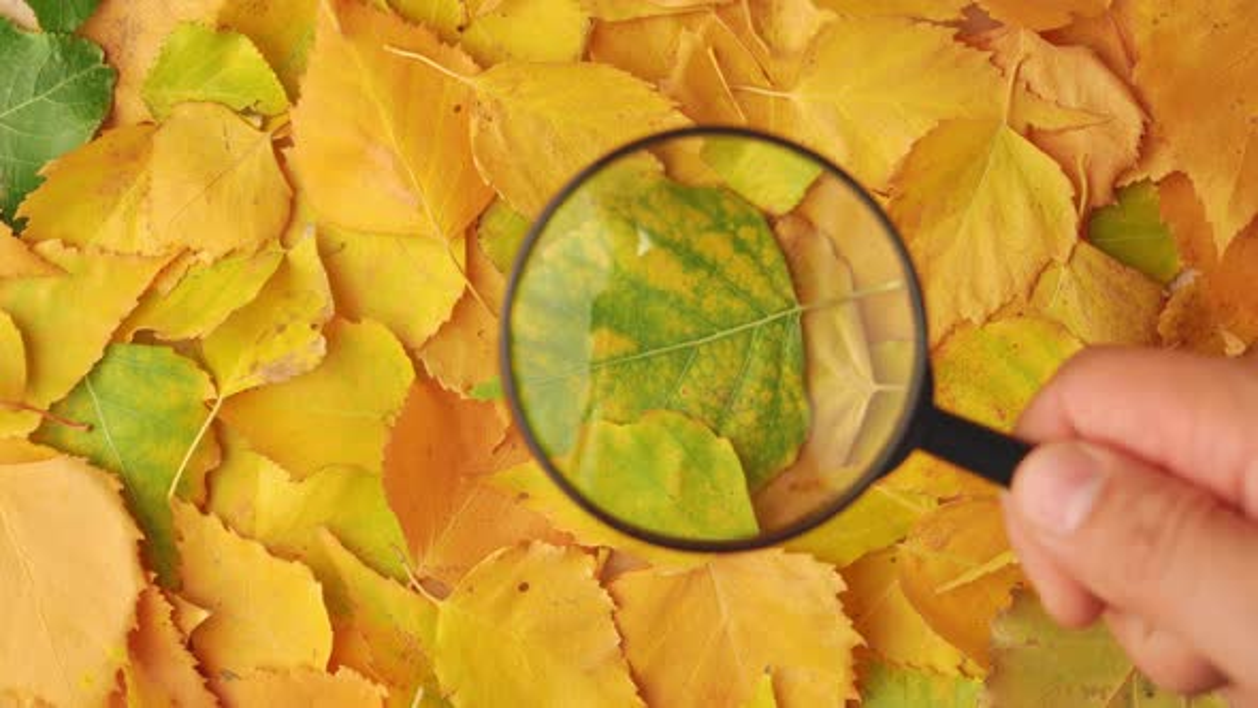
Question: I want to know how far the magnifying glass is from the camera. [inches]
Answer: Its depth is about 14.0 inches.

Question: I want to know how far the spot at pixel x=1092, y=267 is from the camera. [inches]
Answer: Its depth is about 15.2 inches.

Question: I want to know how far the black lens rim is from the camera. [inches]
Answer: Its depth is about 12.6 inches.

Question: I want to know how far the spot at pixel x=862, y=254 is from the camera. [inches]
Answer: Its depth is about 12.6 inches.

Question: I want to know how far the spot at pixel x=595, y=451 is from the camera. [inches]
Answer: Its depth is about 13.3 inches.

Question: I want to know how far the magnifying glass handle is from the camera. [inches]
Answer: Its depth is about 11.7 inches.

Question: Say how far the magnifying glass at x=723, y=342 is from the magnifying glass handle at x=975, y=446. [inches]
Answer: It comes to 2.8 inches.

